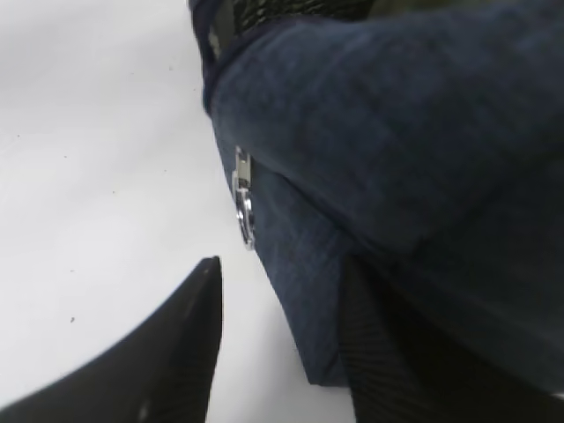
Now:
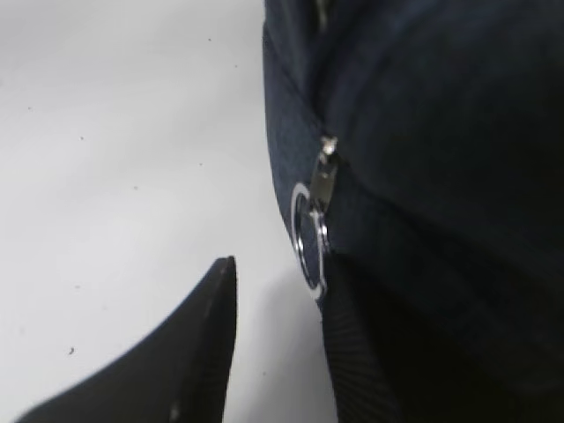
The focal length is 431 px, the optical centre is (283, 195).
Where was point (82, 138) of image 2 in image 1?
[65, 155]
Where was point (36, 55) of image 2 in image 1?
[19, 86]
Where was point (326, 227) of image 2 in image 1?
[250, 199]
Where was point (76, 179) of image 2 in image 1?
[63, 189]
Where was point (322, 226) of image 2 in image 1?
[247, 198]
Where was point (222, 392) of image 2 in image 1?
on the gripper
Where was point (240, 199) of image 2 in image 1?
[202, 196]
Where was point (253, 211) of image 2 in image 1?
[213, 205]
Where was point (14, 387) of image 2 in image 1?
[24, 355]
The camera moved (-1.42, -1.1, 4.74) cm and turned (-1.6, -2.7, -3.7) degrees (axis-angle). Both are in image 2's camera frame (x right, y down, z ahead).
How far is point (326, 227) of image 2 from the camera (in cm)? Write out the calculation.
Same point in image 1: (250, 199)
Lens distortion: small
With the camera's turn undone = (250, 199) rotated by (1.6, 2.7, 3.7) degrees = (271, 185)
Shift in x = 271 - 326 = -55 px
Pixels from centre = 271 - 283 = -12 px
Depth = (focal length * move right - pixels from centre * move ahead) / shift = (431 * (-1.42) - (-12) * 4.74) / (-55) = (-612.02 - (-56.88)) / (-55) = -555.14 / (-55) = 10.1 cm
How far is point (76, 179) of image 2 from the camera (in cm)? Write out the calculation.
Same point in image 1: (63, 189)
Lens distortion: small
With the camera's turn undone = (63, 189) rotated by (1.6, 2.7, 3.7) degrees = (89, 164)
Shift in y = 164 - 179 = -15 px
Pixels from centre = 164 - 195 = -31 px
Depth = (focal length * move down - pixels from centre * move ahead) / shift = (431 * (-1.1) - (-31) * 4.74) / (-15) = (-474.1 - (-146.94)) / (-15) = -327.16 / (-15) = 21.8 cm
